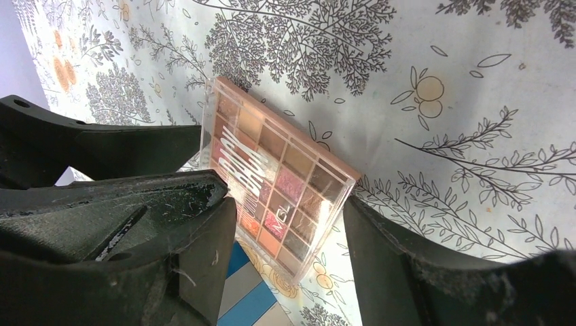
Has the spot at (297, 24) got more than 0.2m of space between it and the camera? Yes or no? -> No.
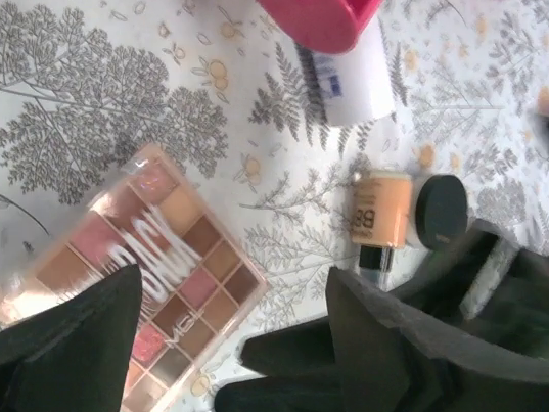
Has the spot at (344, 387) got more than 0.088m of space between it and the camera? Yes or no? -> Yes.
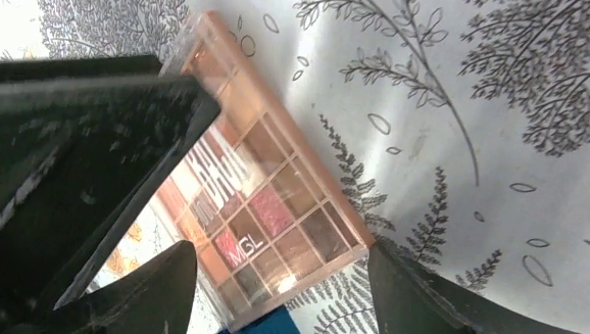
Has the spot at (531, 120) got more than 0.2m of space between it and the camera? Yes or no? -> No.
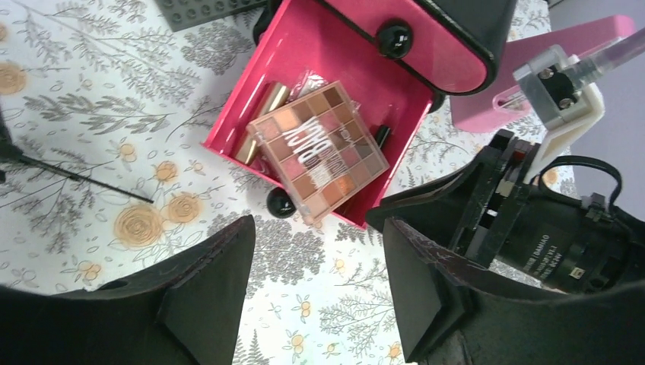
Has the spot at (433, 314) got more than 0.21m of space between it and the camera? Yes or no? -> No.
